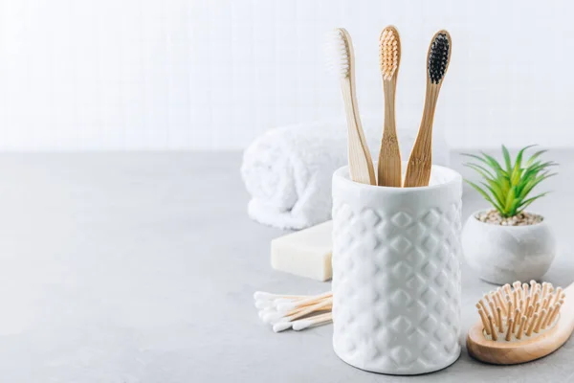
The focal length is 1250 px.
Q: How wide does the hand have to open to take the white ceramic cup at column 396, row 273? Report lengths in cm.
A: 7.2 cm.
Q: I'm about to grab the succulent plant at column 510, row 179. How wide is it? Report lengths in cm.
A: 6.0 cm.
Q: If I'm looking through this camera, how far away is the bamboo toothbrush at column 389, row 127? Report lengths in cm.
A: 70.0 cm.
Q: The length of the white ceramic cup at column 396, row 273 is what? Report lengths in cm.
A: 10.5 cm.
